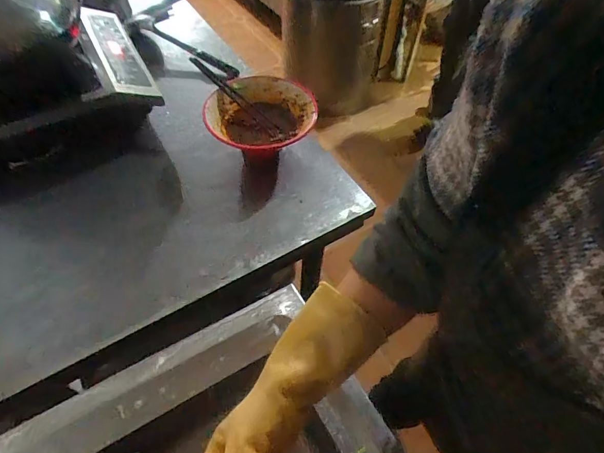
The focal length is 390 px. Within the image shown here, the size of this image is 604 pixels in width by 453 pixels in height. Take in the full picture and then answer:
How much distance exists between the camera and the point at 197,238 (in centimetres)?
63.3

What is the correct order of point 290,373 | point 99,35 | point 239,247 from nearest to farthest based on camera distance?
point 290,373 < point 239,247 < point 99,35

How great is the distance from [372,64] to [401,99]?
0.831 ft

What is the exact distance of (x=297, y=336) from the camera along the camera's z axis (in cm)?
41.3

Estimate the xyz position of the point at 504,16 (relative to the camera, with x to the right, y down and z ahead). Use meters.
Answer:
(0.111, -0.115, 0.218)

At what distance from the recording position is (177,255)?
23.86 inches

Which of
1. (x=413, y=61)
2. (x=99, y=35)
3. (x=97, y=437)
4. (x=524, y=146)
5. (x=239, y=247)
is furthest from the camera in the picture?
(x=413, y=61)

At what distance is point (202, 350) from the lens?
545 millimetres

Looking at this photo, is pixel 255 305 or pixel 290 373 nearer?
pixel 290 373

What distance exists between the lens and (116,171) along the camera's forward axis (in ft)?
2.29

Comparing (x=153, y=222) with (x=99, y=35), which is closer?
(x=153, y=222)

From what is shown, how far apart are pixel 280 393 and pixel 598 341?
288mm

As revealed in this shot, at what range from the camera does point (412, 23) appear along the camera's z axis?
2076mm

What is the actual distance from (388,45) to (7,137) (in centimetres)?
184.2

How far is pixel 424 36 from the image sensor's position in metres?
2.20

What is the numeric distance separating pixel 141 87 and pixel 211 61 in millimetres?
232

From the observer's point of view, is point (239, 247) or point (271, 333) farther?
point (239, 247)

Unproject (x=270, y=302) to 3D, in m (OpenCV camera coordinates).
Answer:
(-0.048, 0.115, 0.593)

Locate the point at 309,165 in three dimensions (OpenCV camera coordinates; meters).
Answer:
(0.015, -0.118, 0.768)

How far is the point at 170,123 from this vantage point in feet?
2.62

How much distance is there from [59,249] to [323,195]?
1.427ft

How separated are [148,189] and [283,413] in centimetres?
45.2

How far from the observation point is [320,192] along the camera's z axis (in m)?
0.70
